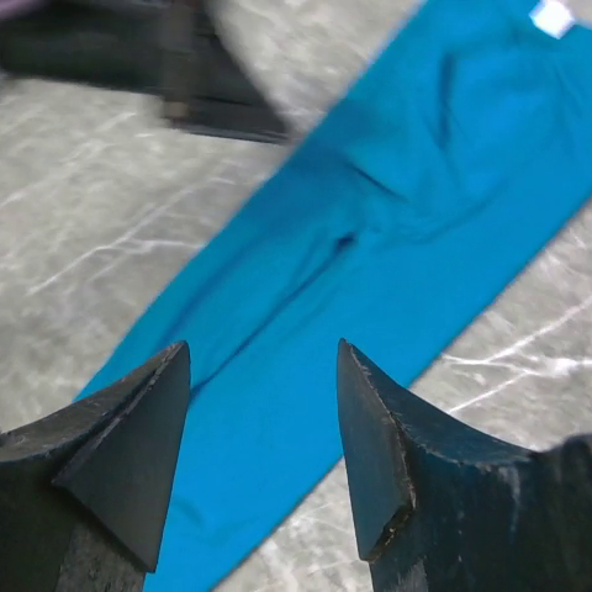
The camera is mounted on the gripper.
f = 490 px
<question>From the gripper's fingertips, is the small white label at most 700 millimeters away in a straight line? (Y/N)</question>
<answer>Y</answer>
<question>Please indicate whether the robot's gripper is to the left or right of the cloth at (486, 123) in the image.</question>
<answer>left</answer>
<question>Down or up: in the picture, where is the small white label compared with the cloth at (486, 123)?</question>
<answer>up</answer>
